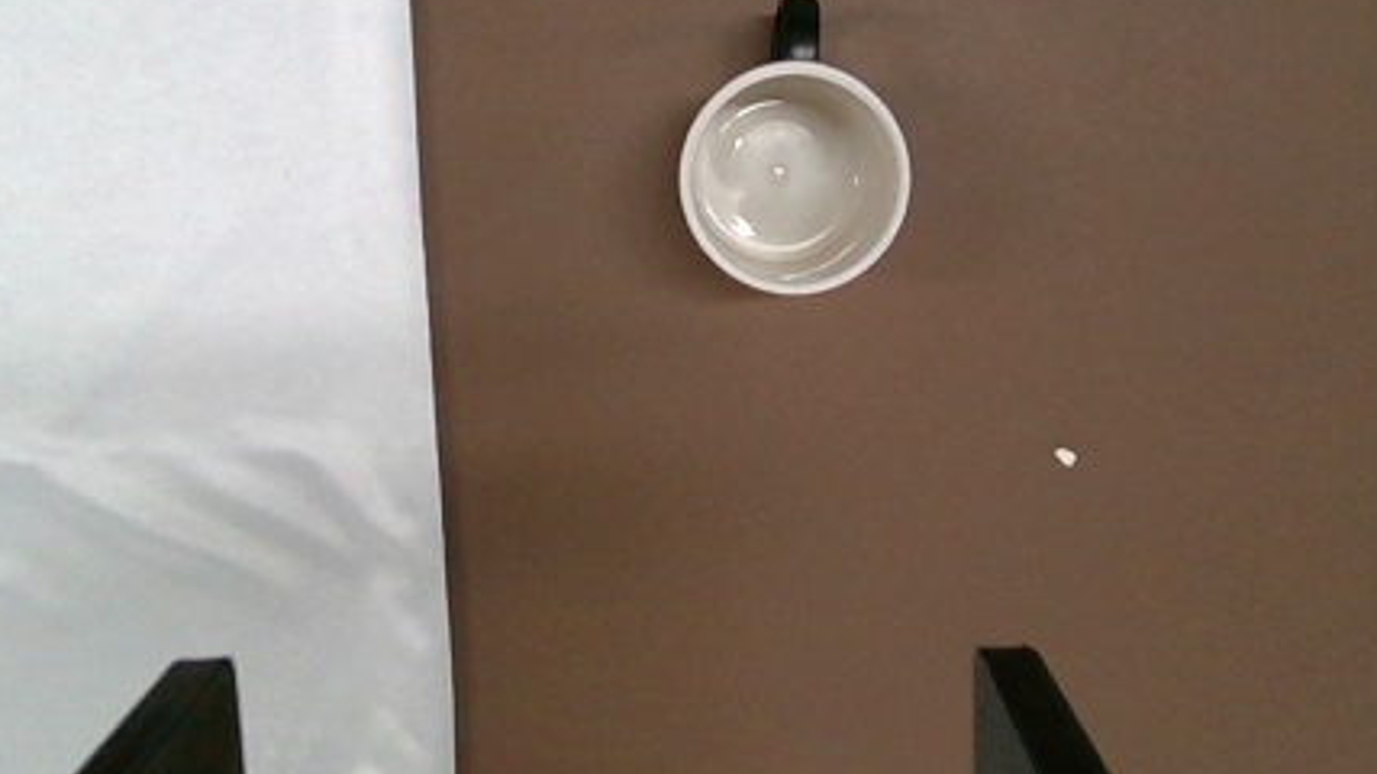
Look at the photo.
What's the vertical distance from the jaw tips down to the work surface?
43.3 centimeters
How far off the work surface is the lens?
59.3 centimeters
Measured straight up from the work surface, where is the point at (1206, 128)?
0.0 centimeters
